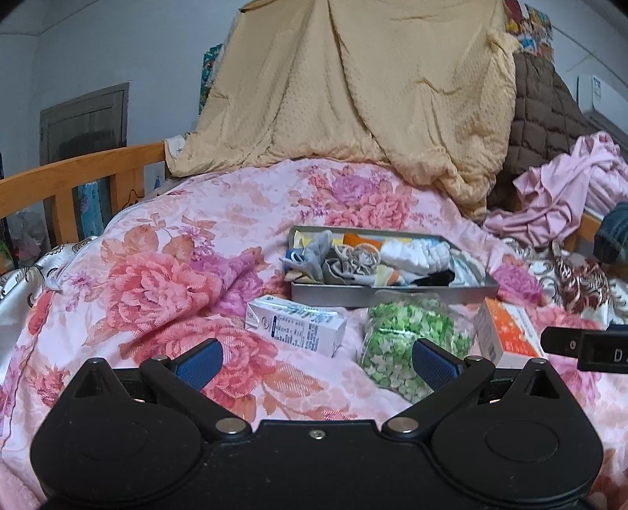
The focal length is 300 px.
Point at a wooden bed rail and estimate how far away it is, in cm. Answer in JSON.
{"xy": [79, 173], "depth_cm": 39.7}
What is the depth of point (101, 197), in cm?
142.0
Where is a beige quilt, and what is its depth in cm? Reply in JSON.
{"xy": [353, 98], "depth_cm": 92.9}
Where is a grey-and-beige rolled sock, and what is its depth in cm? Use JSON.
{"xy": [355, 257], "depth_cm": 41.9}
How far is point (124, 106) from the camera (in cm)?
117.3
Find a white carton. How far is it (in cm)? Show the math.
Pixel: (296, 324)
Edges: (247, 309), (343, 337)
Span in pixels = sqrt((343 - 247)^2 + (337 - 309)^2) = 100 px
Real span: about 11.7 cm
Depth = focal length * real span / span in pixels = 300 * 11.7 / 100 = 35.1 cm
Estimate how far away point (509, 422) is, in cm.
5.3
